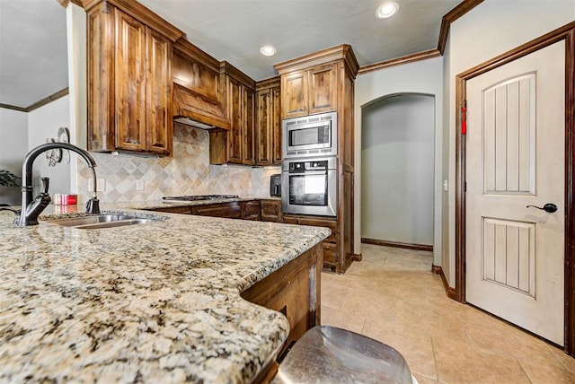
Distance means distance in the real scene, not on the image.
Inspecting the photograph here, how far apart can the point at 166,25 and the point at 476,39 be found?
114 inches

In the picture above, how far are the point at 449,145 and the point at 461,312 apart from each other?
153cm

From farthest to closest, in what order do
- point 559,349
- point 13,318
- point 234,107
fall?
point 234,107 > point 559,349 > point 13,318

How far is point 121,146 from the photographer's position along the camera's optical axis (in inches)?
85.7

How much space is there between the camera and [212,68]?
319 cm

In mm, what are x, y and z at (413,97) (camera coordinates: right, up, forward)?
(2093, 1571, 4078)

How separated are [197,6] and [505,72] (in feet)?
8.68

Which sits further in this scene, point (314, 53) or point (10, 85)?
point (10, 85)

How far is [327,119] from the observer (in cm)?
299

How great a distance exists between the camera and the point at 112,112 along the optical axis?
2113mm

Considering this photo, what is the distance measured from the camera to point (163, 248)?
0.71 m

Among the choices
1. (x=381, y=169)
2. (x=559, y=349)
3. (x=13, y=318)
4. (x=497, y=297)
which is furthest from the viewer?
(x=381, y=169)

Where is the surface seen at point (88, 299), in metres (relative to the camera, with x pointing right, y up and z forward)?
(-0.32, -0.17, 0.40)

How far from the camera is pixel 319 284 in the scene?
1.04 meters

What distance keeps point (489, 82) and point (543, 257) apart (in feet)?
4.57

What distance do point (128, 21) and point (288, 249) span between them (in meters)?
2.69

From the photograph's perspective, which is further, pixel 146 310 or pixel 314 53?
pixel 314 53

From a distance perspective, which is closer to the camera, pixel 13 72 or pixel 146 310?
pixel 146 310

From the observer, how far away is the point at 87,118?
7.06ft

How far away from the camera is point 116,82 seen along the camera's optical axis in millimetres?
2129

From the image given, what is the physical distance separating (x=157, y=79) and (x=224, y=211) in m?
1.53

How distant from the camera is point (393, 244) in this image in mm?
4270

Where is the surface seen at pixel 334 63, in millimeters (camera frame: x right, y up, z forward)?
(567, 1550, 2957)
